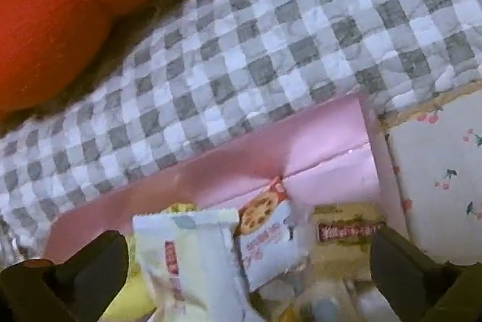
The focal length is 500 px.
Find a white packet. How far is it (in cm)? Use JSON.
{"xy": [187, 257], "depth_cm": 27.0}
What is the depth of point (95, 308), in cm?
11.0
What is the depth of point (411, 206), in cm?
26.2
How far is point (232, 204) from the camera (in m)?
0.33
